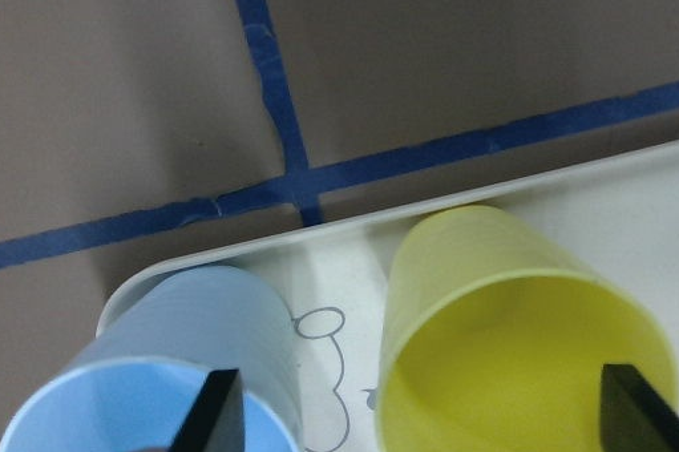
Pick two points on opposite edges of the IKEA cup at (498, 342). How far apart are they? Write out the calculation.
Physical size ≈ 7.4 cm
Endpoints: (383, 342), (667, 342)
Size in the image = 667 - 383 = 284 px
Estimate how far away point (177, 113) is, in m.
0.219
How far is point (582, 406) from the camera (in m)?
0.184
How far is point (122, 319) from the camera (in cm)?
18.3
